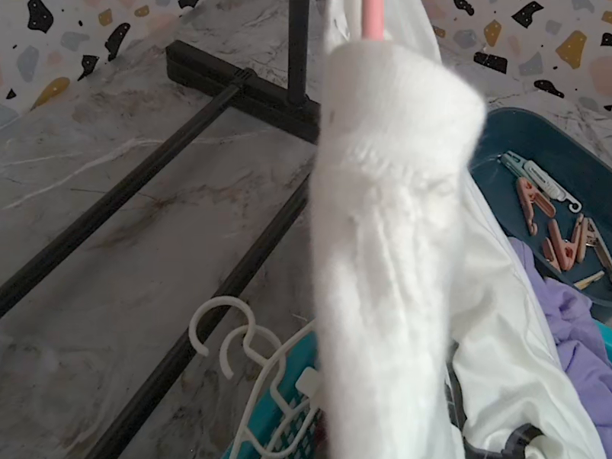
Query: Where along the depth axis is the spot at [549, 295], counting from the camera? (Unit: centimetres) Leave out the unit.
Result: 37.5
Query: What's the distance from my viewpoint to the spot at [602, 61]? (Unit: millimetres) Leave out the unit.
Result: 689
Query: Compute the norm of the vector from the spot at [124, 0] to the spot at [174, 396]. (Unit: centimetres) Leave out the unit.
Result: 52.0
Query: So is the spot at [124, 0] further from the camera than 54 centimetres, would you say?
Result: Yes
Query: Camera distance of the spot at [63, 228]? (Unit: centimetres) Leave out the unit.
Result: 55.1
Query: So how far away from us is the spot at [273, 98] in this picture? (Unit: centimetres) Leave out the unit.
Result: 62.5
